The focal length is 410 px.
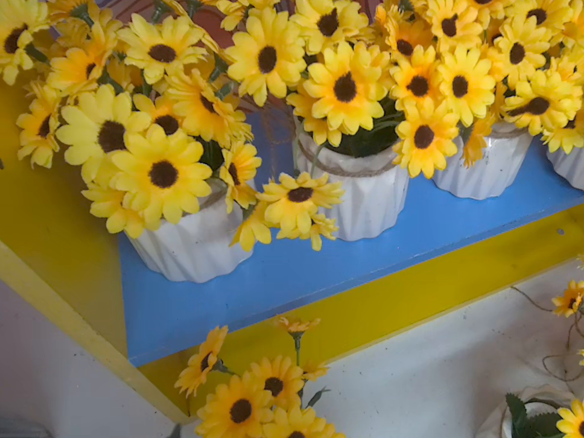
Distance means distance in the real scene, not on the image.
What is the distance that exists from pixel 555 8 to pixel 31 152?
0.945 ft

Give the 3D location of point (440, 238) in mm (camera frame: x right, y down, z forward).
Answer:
(122, 15, 312)

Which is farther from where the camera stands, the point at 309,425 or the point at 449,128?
the point at 309,425

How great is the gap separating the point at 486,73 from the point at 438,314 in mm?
276

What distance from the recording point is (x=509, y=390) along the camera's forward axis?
0.368m

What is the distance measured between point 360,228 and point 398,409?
18.6cm

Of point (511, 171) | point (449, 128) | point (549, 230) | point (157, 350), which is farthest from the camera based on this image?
point (549, 230)

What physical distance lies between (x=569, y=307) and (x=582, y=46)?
0.641 ft

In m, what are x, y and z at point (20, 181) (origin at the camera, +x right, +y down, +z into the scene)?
(-0.119, -0.015, 0.219)

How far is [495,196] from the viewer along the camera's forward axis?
12.95 inches

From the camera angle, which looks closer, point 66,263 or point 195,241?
point 66,263

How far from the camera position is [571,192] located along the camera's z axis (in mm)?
328

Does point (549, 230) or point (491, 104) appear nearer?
point (491, 104)

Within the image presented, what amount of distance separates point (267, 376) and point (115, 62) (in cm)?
17.6

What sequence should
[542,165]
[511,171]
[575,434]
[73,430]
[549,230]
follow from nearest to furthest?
[575,434]
[511,171]
[542,165]
[73,430]
[549,230]

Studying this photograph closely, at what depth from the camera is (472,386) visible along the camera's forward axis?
376mm

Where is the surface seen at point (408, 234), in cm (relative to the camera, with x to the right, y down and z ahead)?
(9.7, 1.2, 31.8)

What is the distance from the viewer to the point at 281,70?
19.3 centimetres

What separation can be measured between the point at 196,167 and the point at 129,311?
145 millimetres

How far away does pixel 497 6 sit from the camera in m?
0.213

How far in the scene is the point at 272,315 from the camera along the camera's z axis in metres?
0.298

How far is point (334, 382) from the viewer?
0.399 m

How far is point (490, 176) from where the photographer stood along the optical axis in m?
0.309
